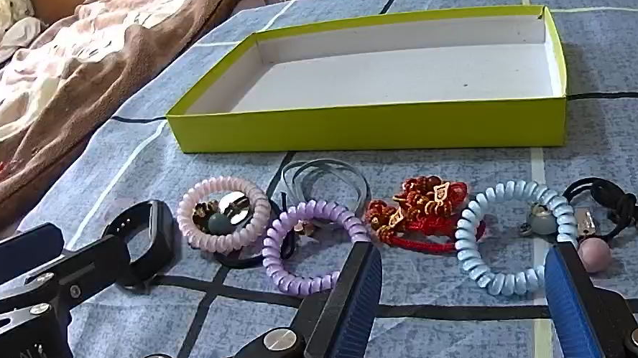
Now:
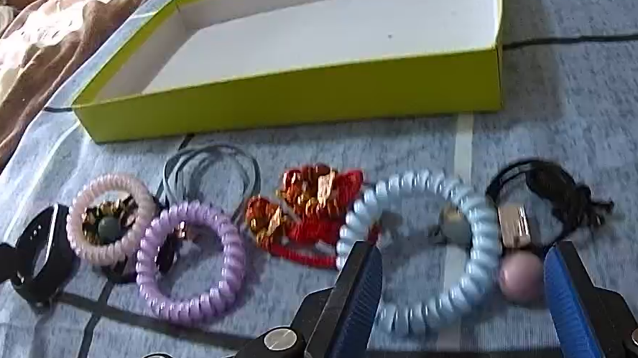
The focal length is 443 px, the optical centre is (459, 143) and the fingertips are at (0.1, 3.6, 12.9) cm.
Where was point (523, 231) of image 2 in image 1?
[590, 226]
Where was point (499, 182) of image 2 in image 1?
[569, 194]
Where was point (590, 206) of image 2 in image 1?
[636, 210]
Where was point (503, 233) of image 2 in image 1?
[577, 226]
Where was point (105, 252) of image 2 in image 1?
[222, 240]
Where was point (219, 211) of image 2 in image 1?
[345, 209]
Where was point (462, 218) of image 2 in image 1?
[549, 214]
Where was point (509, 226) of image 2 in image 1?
[580, 222]
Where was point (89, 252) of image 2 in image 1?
[205, 241]
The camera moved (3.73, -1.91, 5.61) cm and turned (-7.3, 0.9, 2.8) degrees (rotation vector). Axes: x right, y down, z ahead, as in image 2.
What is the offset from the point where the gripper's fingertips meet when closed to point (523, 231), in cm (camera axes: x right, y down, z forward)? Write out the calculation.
Same point in image 1: (590, 226)
Lens distortion: small
Without the rotation = (590, 226) rotated by (7.3, -0.9, -2.8) degrees = (583, 162)
Shift in y = 162 - 231 = -69 px
Pixels from centre = 162 - 143 = 19 px
Depth = (focal length * move down - pixels from centre * move ahead) / shift = (443 * (-1.91) - 19 * 5.61) / (-69) = (-846.13 - 106.59) / (-69) = -952.72 / (-69) = 13.8 cm
Right of the camera = (x - centre x) * depth / focal length = (523 - 459) * 13.8 / 443 = 2.0 cm
Down from the camera = (y - centre y) * depth / focal length = (231 - 143) * 13.8 / 443 = 2.7 cm
From the fingertips = (right, down, depth) - fingertips = (2.0, 2.7, 13.8) - (0.1, 3.6, 12.9) = (1.9, -0.9, 0.9) cm
Between the fingers? maybe
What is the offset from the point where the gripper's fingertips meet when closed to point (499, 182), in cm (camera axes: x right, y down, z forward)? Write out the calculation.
Same point in image 1: (569, 194)
Lens distortion: small
Without the rotation = (569, 194) rotated by (7.3, -0.9, -2.8) degrees = (562, 132)
Shift in x = 562 - 499 = 63 px
Pixels from centre = 562 - 459 = 103 px
Depth = (focal length * move right - pixels from centre * move ahead) / shift = (443 * 3.73 - 103 * 5.61) / 63 = (1652.39 - 577.83) / 63 = 1074.56 / 63 = 17.1 cm
Right of the camera = (x - centre x) * depth / focal length = (499 - 459) * 17.1 / 443 = 1.5 cm
Down from the camera = (y - centre y) * depth / focal length = (182 - 143) * 17.1 / 443 = 1.5 cm
From the fingertips = (right, down, depth) - fingertips = (1.5, 1.5, 17.1) - (0.1, 3.6, 12.9) = (1.4, -2.1, 4.2) cm
Between the fingers? no
